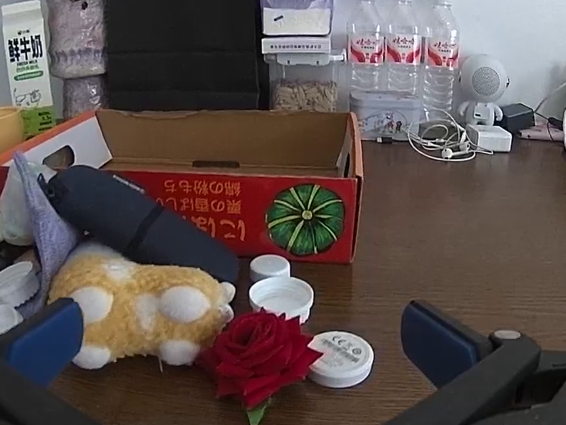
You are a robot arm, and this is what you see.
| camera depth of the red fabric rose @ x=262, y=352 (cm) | 23.5 |
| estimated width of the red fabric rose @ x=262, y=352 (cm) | 5.3 |
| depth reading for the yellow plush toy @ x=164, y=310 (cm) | 24.9 |
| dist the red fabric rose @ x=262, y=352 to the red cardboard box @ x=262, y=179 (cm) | 15.0 |
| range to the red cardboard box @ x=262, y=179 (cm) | 35.6 |
